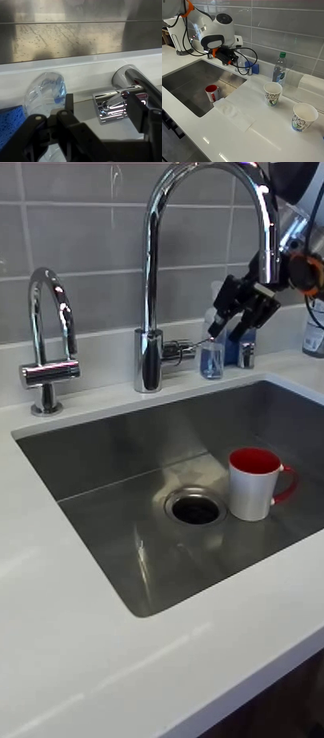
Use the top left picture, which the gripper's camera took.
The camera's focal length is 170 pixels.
Give me the range from the camera to the spot at x=7, y=101. Roughly is fine.
244 millimetres
Give me the range from the camera to the spot at x=67, y=17. Roughly is fine.
375 millimetres
Give me the range from the camera to the blue sponge at x=6, y=125. Roughly is fine.
228 millimetres
Give me the range from the camera to the spot at x=93, y=146. Roughly is fine.
82 millimetres
Give me the range from the camera to the spot at x=116, y=32. Roughly is fine.
377 millimetres
